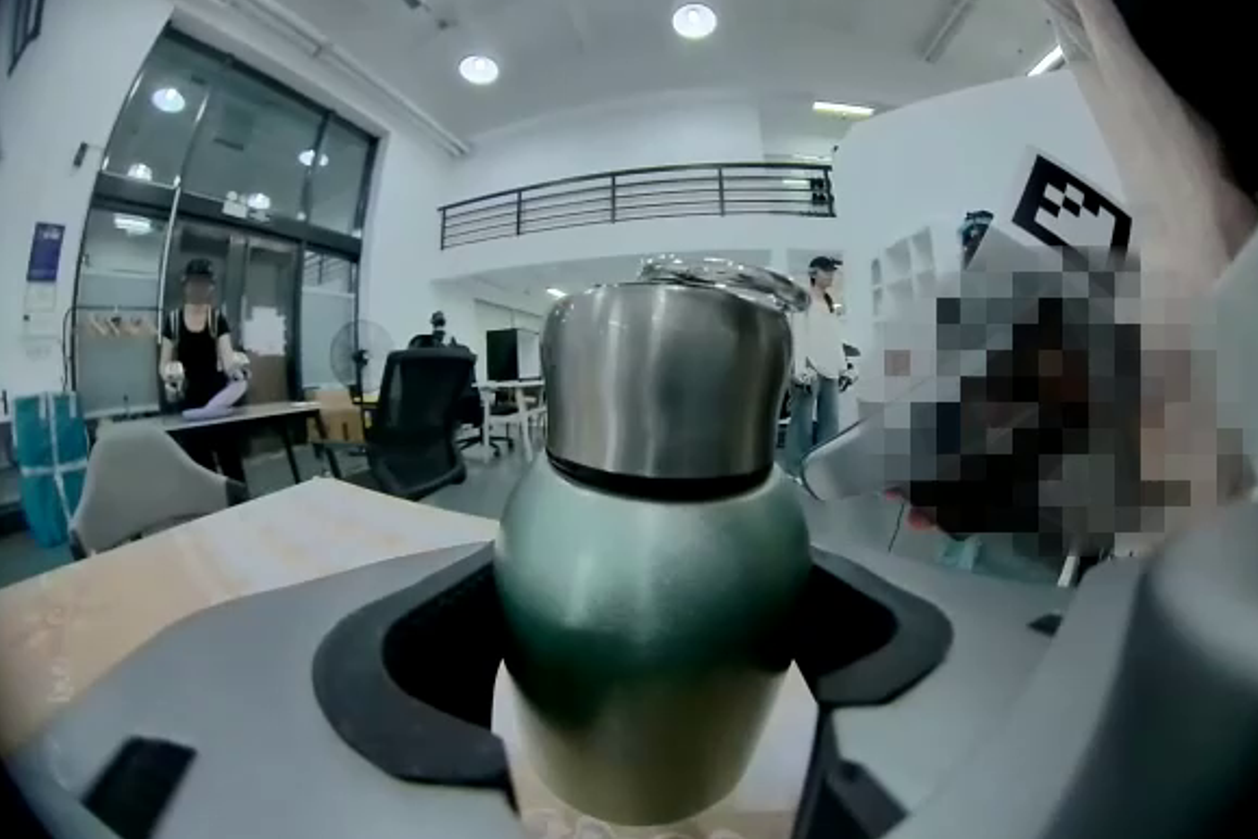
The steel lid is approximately 2.6 in in width.
